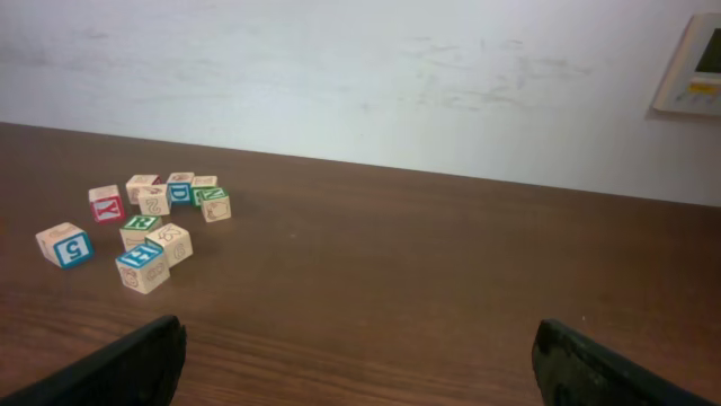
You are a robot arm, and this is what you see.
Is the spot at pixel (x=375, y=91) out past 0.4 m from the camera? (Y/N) Y
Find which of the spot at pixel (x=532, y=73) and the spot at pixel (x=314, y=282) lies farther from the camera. the spot at pixel (x=532, y=73)
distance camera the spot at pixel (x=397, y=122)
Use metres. approx. 0.591 m
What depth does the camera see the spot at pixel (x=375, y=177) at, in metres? approx. 0.598 m
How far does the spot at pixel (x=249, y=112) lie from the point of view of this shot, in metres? approx. 0.623 m
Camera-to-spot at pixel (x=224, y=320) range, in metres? approx. 0.318 m
